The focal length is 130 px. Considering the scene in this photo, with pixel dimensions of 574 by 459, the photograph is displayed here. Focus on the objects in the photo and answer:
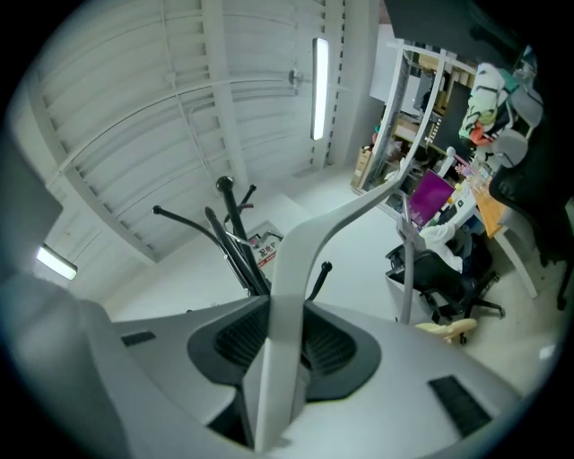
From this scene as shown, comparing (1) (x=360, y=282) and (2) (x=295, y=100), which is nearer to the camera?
(1) (x=360, y=282)

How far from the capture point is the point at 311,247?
121 mm

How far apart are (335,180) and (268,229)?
5.346 feet

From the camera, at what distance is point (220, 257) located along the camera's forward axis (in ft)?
4.342

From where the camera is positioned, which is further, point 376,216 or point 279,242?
point 376,216

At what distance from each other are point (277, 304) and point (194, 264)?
5.192 ft

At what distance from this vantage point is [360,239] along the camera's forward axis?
4.171 feet

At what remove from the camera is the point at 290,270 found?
112 millimetres

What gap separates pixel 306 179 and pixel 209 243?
1772 millimetres

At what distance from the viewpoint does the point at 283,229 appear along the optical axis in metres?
1.324

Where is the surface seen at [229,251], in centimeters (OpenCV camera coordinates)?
(-13.0, 5.7, 29.4)

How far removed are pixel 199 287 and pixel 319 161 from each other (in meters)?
2.728

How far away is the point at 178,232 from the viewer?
152.9cm

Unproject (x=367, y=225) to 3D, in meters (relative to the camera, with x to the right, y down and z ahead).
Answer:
(0.955, -0.014, 1.449)

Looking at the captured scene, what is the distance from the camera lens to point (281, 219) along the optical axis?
1406mm

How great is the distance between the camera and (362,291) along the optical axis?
0.948 m

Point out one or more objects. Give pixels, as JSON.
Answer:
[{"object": "black swivel chair", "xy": [439, 268]}, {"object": "white clothes hanger", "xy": [291, 268]}]

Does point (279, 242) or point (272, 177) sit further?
point (272, 177)
